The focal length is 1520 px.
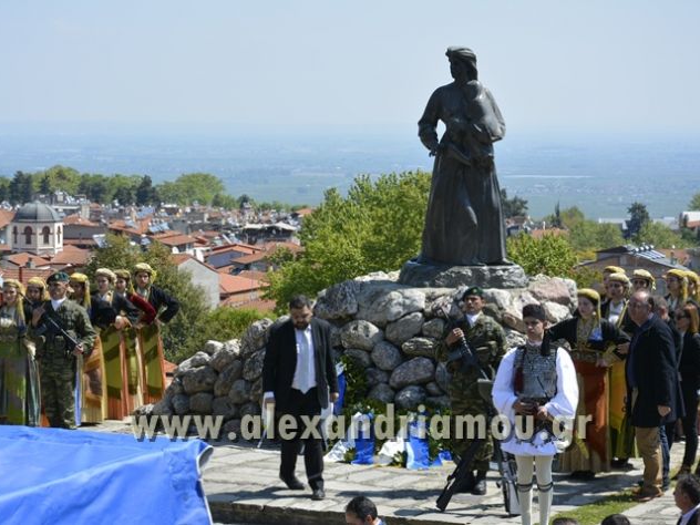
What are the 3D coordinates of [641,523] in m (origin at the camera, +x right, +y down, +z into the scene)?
(2.02, 1.81, 10.55)

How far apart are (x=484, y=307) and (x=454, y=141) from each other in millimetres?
1735

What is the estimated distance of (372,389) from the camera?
1408cm

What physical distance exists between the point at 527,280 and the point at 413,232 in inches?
1815

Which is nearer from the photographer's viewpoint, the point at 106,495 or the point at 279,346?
the point at 106,495

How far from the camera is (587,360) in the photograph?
1228 cm

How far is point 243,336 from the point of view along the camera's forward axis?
14.9m

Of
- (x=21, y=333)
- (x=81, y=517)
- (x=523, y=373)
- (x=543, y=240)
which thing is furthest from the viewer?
(x=543, y=240)

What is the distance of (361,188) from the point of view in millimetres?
71375

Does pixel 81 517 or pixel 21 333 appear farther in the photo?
pixel 21 333

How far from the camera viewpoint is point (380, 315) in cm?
1427

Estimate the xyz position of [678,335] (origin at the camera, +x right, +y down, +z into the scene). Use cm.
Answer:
(261, 58, 1210)

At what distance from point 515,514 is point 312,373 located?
1.97 m

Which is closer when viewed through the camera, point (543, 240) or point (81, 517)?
point (81, 517)

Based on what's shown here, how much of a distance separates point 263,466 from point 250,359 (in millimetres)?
1819

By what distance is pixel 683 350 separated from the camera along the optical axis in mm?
12492

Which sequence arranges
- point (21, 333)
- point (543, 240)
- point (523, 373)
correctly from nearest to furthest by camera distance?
point (523, 373), point (21, 333), point (543, 240)

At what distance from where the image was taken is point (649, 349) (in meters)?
11.4

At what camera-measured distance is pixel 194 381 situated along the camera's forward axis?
14.9m

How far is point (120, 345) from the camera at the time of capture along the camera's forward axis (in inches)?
609

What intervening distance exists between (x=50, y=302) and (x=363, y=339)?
2.91 metres

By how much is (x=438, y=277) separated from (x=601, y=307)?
92.3 inches

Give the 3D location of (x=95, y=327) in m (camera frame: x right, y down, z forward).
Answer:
(-2.52, 0.64, 15.11)
